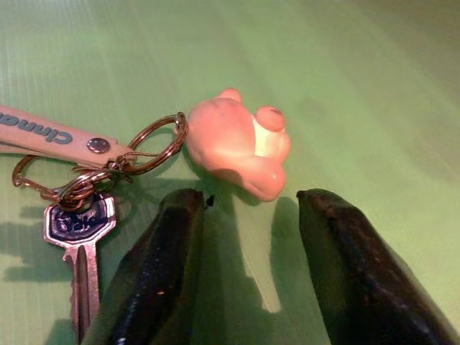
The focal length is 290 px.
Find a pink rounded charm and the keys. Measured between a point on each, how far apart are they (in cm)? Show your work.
Pink rounded charm: pixel (237, 144), depth: about 10.6 cm
Keys: pixel (75, 208), depth: about 9.7 cm
Gap across the image: about 5.9 cm
Depth gap = 10.6 - 9.7 = 0.9 cm
Total distance = sqrt(gap across the image^2 + depth gap^2) = sqrt(5.9^2 + 0.9^2) = 6.0 cm
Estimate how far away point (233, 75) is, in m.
0.153
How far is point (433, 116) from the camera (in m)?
0.169
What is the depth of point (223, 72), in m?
0.153
